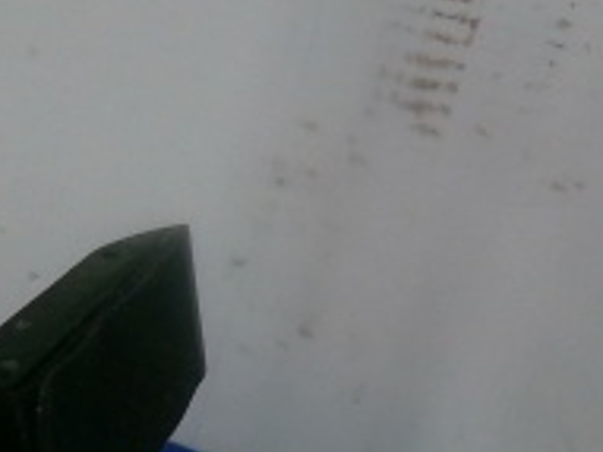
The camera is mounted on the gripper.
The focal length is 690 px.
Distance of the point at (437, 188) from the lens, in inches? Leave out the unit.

13

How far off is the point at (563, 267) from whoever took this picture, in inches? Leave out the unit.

12

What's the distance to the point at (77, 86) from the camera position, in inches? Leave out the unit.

15

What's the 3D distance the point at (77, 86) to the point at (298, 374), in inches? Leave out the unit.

8

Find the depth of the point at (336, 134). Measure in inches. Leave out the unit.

13

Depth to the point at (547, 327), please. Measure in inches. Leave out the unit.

12

